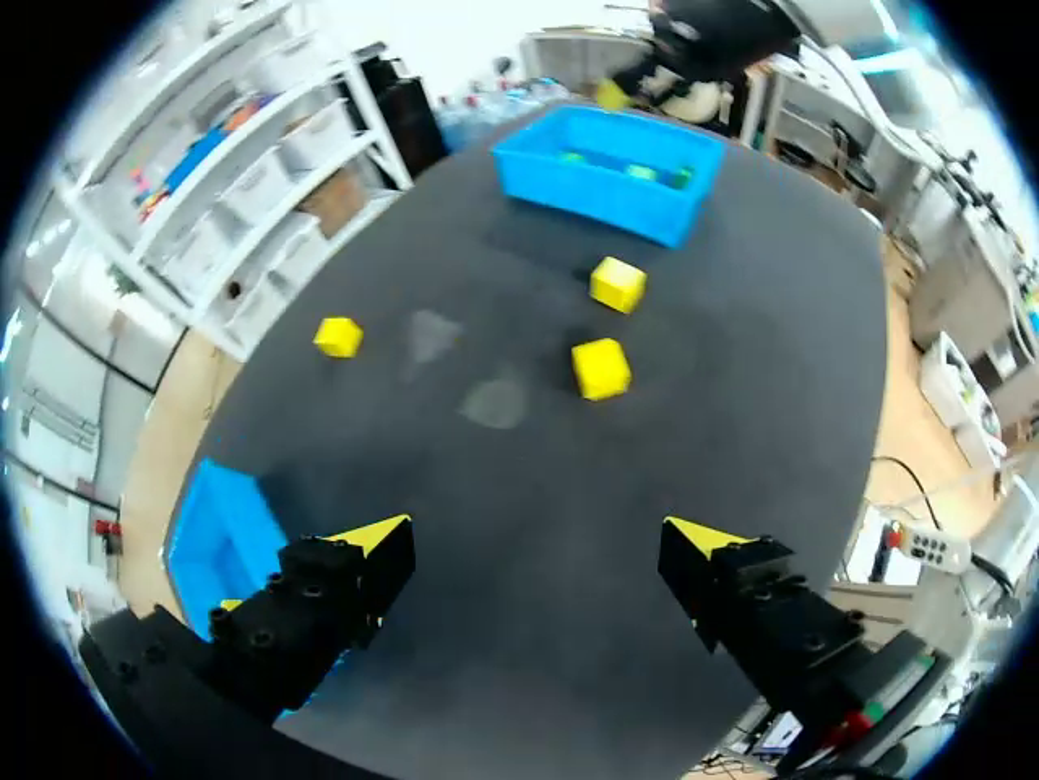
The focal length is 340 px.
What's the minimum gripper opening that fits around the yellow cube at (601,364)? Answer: Somewhere near 38 mm.
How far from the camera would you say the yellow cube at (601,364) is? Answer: Around 240 mm.
